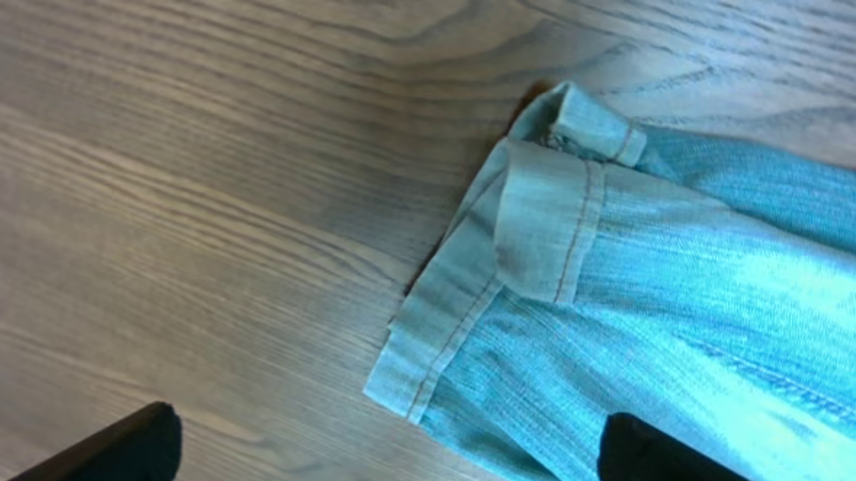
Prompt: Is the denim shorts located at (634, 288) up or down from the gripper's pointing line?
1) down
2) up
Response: 1)

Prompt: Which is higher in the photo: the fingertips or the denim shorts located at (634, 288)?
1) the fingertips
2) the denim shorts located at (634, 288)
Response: 2)

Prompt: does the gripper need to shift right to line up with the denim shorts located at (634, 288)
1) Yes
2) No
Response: 1)

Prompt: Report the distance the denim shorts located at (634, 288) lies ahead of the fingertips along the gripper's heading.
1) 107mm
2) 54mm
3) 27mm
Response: 1)

